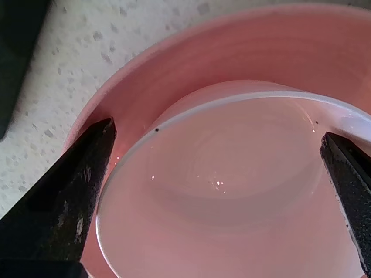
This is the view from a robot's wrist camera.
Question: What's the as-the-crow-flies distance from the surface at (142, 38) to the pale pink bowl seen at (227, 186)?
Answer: Looks like 8.1 centimeters.

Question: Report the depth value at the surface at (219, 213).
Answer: I'd say 14.7 centimeters.

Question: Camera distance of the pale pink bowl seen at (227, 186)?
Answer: Depth: 14.4 centimeters.

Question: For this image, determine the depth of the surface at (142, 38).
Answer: Looks like 11.7 centimeters.

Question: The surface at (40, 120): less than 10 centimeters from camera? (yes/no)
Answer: no

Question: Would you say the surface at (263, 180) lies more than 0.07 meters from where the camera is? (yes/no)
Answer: yes

